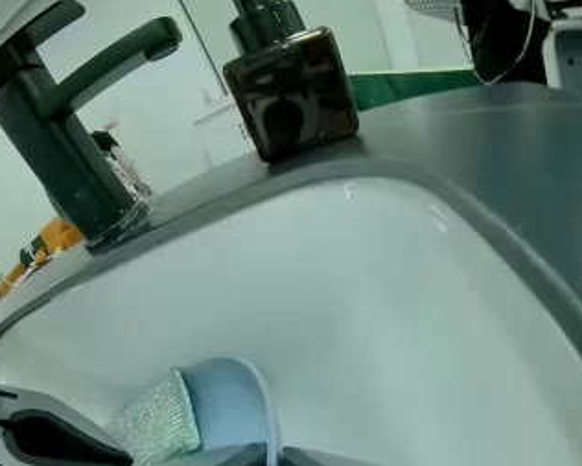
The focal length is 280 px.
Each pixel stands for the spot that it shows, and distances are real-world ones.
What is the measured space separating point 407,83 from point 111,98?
251.8 centimetres

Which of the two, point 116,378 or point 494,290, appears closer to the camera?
point 494,290

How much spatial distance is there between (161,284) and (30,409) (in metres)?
0.135

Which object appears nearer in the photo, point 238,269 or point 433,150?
point 433,150

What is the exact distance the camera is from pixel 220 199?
0.580 feet

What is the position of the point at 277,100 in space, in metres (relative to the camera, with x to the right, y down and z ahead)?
(-0.008, -0.080, 0.170)

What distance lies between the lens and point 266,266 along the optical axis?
186 mm

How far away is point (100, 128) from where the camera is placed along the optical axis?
2465mm

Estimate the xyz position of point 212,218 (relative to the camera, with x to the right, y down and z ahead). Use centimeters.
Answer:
(-5.1, -1.1, 18.3)

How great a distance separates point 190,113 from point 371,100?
1.568m

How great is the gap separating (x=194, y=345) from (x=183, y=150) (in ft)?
9.185

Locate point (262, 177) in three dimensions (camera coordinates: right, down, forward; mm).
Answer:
(-17, -34, 176)

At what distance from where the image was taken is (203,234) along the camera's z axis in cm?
18.6

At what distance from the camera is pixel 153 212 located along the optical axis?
0.218m

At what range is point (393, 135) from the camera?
162 mm

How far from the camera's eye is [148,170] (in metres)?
2.708

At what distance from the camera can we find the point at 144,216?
0.708ft

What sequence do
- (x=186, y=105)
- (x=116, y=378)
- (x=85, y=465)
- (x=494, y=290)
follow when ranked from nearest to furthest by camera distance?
(x=494, y=290)
(x=85, y=465)
(x=116, y=378)
(x=186, y=105)

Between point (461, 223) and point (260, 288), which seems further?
point (260, 288)

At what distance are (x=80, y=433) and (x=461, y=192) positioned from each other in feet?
0.859

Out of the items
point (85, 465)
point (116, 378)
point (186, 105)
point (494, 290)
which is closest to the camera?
point (494, 290)

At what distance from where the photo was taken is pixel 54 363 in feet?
0.707

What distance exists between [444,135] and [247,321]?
6.73 inches
